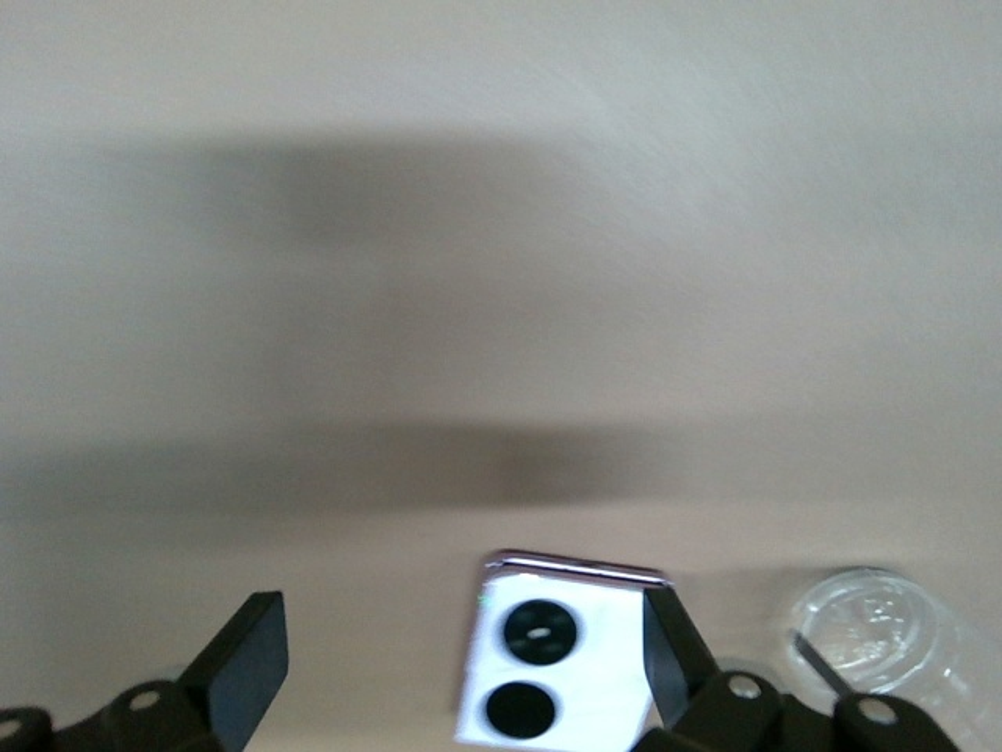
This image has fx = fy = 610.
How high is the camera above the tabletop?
The camera is at 19.7 cm.

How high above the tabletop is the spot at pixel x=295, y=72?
Its height is 0.0 cm.

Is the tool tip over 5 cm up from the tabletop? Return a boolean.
True.

